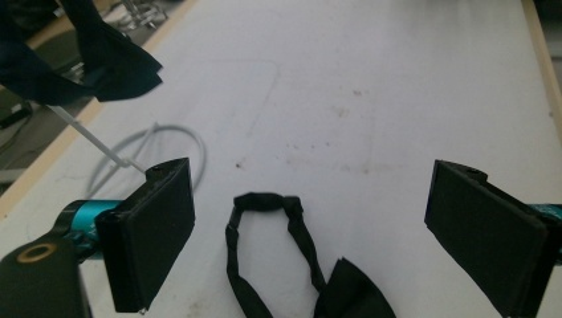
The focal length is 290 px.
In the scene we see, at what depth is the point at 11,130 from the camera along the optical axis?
1.70 m

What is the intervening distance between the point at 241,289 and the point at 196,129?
7.52 inches

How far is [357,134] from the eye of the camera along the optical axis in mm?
273

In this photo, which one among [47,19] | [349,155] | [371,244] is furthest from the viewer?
[47,19]

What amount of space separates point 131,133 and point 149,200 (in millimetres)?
323

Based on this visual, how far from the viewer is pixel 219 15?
493 millimetres

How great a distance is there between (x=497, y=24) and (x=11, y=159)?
2070mm

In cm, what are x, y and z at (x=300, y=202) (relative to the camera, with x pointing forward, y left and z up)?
(23.5, -1.5, -3.5)

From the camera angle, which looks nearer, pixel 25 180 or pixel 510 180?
pixel 510 180

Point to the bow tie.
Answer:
[292, 265]

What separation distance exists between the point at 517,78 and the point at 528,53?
4.1 cm

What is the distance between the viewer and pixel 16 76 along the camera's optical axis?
0.13m

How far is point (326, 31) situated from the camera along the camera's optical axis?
0.39 m

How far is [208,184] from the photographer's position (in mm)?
277

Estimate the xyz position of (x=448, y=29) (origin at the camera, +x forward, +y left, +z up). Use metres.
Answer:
(0.335, -0.197, 0.152)

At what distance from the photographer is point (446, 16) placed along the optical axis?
0.35m

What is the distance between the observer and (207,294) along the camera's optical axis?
21.5cm

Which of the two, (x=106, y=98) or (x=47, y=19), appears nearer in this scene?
(x=106, y=98)
